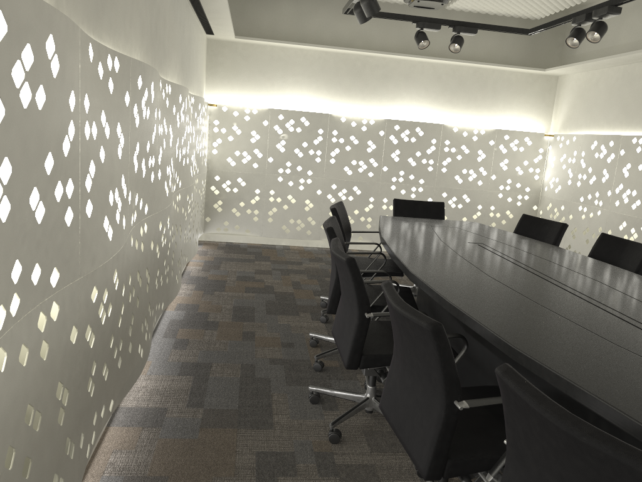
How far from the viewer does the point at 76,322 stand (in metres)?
1.52

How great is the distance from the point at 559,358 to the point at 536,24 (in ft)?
17.3

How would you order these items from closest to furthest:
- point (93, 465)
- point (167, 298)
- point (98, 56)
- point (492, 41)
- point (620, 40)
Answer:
1. point (98, 56)
2. point (93, 465)
3. point (167, 298)
4. point (620, 40)
5. point (492, 41)

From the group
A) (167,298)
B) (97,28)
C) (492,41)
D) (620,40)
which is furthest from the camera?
(492,41)

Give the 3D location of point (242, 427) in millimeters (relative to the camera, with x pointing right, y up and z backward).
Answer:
(-319, -761, -2275)

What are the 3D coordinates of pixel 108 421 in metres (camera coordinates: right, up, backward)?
(-0.85, -0.72, -2.23)

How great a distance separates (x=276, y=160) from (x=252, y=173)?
0.27m

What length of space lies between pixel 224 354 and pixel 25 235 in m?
1.94

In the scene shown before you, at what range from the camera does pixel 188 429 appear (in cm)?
222

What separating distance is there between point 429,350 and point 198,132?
3.50 m

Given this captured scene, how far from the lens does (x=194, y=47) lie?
4.40 meters

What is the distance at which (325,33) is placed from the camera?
5.59 m

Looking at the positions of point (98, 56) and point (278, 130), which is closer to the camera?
point (98, 56)

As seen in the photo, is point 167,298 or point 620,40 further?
point 620,40

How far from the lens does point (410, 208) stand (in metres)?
4.37

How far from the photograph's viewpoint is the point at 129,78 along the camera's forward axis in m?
1.97

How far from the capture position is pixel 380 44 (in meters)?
5.67

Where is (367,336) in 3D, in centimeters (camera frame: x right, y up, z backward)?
(20, -40, -235)

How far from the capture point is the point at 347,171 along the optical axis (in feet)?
18.8

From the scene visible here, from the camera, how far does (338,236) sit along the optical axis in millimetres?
3060

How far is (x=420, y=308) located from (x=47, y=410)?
2454mm

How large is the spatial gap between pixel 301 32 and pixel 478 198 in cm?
252

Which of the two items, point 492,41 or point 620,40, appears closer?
point 620,40
